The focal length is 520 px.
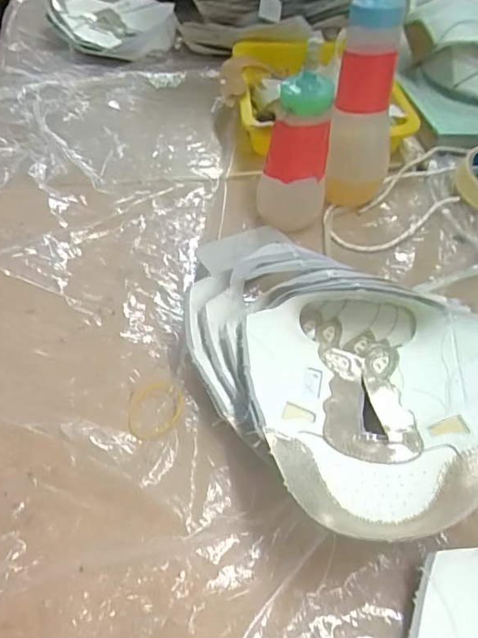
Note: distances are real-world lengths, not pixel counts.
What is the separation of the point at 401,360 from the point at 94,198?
344mm

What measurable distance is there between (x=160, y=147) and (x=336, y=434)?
1.368 ft

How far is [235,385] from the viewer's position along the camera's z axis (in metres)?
0.36

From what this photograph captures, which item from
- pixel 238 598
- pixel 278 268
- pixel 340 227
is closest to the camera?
pixel 238 598

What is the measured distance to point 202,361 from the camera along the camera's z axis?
374 millimetres

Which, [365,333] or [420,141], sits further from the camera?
[420,141]

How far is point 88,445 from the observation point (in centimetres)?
34.5

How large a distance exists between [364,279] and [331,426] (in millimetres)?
138

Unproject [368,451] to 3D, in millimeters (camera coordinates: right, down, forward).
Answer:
(81, 84, 323)

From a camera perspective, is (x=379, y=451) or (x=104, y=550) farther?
(x=379, y=451)

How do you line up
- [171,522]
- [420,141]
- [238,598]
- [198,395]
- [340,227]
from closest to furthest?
[238,598]
[171,522]
[198,395]
[340,227]
[420,141]

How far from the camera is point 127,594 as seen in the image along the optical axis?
0.27 meters

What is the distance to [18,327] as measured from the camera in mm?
422

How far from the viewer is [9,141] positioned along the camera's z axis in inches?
23.62

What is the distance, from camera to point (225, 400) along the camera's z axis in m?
0.36

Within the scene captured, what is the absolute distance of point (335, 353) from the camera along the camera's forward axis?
1.284 feet

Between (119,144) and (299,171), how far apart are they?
22.7cm

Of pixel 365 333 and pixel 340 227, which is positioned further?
pixel 340 227

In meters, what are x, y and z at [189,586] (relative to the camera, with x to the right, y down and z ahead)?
(-0.028, 0.155, 0.281)

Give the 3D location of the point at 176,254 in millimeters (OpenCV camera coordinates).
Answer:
(-60, -59, 496)

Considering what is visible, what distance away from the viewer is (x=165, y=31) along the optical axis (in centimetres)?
75.8

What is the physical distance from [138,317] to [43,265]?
0.11m

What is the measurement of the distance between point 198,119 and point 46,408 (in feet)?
1.39
